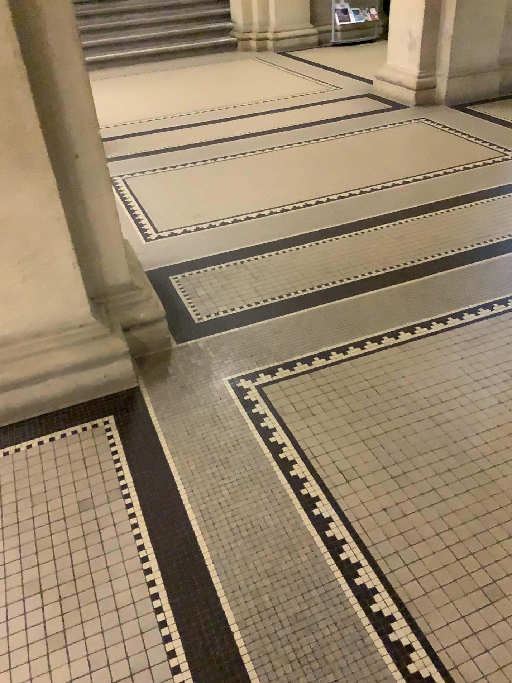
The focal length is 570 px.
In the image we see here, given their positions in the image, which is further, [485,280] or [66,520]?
[485,280]

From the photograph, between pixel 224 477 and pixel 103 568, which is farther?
pixel 224 477

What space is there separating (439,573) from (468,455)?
450 mm

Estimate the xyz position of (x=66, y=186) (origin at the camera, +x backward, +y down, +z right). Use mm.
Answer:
(-1974, -535, -657)

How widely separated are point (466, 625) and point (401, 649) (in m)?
0.17

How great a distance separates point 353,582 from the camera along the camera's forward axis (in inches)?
59.0

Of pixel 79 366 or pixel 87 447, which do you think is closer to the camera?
pixel 87 447

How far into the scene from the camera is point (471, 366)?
85.4 inches

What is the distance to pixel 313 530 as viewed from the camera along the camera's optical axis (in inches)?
64.3

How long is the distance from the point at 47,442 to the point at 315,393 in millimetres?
969

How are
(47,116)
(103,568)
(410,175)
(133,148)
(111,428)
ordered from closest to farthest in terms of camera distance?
(103,568) → (47,116) → (111,428) → (410,175) → (133,148)

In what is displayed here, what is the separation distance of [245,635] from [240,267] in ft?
6.30

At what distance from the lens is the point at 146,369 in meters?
2.30

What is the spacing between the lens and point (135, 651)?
139cm

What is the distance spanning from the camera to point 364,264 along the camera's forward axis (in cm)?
292

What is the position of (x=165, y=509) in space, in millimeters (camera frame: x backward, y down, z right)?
(-1727, 503, -272)

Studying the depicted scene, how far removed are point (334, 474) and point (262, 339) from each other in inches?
30.9

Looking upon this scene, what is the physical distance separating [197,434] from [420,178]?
2671mm

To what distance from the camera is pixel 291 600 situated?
4.80 feet

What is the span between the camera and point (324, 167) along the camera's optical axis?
4120mm

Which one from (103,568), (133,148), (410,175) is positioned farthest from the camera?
(133,148)

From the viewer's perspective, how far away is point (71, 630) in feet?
4.74

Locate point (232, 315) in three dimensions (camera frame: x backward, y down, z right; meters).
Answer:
(-2.60, -0.12, -0.11)
